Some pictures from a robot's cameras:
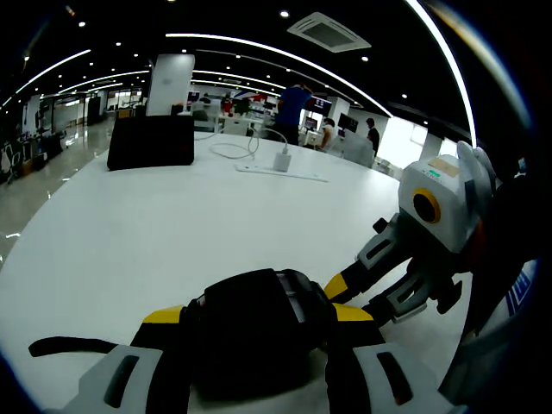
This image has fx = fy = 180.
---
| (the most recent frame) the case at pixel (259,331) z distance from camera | 0.06 m. |
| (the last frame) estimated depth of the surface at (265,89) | 5.38 m. |
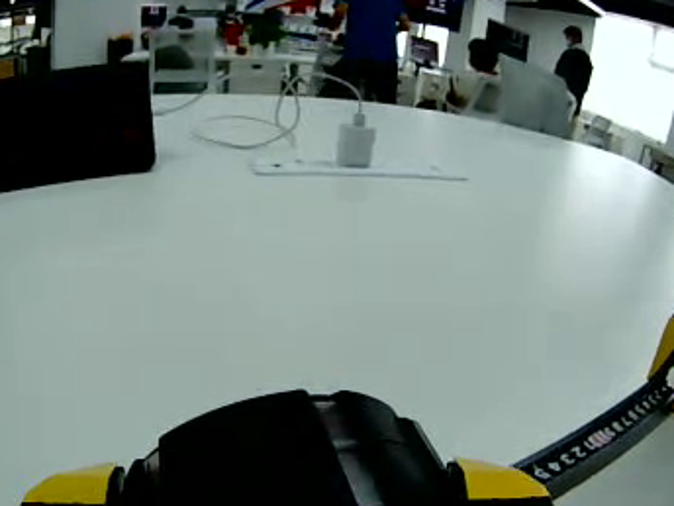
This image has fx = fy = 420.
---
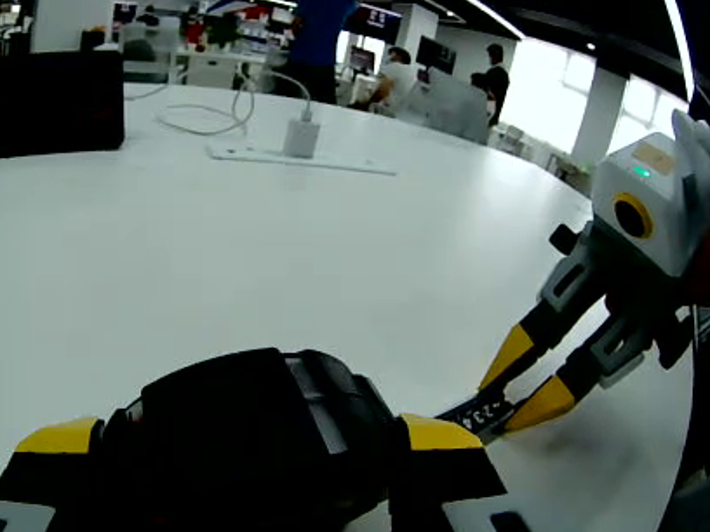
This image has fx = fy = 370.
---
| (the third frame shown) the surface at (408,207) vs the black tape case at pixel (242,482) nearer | The black tape case at pixel (242,482). |
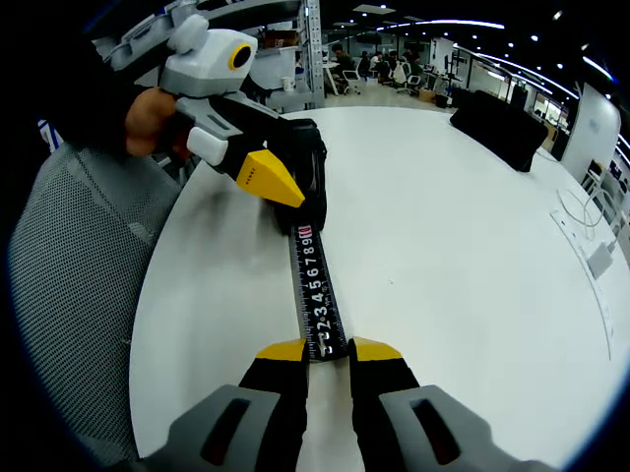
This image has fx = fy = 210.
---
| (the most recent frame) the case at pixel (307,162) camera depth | 0.15 m. |
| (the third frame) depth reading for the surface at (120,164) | 0.34 m. |
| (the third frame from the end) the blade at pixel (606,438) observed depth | 0.17 m. |
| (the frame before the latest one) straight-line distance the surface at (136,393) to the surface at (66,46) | 5.72 m. |
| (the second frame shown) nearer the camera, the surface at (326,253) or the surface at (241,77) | The surface at (326,253). |
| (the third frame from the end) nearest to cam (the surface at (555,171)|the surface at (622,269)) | The surface at (622,269). |
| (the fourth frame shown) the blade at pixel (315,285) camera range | 0.14 m. |
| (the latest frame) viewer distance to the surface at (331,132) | 0.34 m. |
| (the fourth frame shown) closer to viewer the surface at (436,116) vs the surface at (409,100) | The surface at (436,116). |
